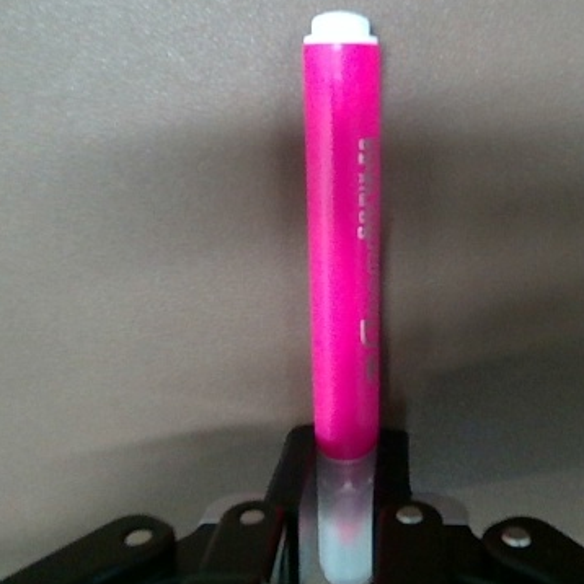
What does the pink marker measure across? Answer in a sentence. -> The pink marker is roughly 1.4 centimetres across.
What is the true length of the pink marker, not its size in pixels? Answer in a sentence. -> Based on the photo, the length of the pink marker is estimated at 9.6 centimetres.
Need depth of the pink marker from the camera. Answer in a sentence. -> Relative to the camera, the pink marker sits at a depth of 12.0 centimetres.
